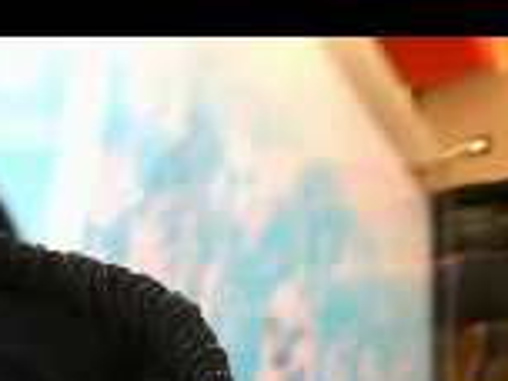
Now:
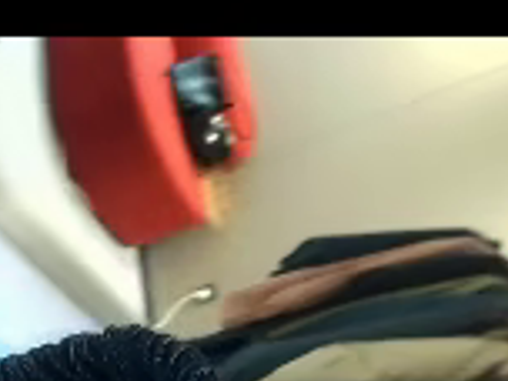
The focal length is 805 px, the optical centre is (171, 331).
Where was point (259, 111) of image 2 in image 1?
out of view
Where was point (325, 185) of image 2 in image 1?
out of view
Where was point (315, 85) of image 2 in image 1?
out of view
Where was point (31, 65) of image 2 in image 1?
out of view
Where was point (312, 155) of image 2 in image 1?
out of view
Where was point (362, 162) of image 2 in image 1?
out of view
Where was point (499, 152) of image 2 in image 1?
out of view
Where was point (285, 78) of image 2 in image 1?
out of view
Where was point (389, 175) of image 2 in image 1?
out of view
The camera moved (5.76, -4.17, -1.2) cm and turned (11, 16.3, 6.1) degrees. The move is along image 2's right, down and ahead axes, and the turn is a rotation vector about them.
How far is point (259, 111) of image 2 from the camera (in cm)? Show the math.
In image 1: out of view, so can't triangulate
Depth by eye ≈ 202.6 cm
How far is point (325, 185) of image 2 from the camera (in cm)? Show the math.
In image 1: out of view, so can't triangulate
Depth by eye ≈ 179.7 cm
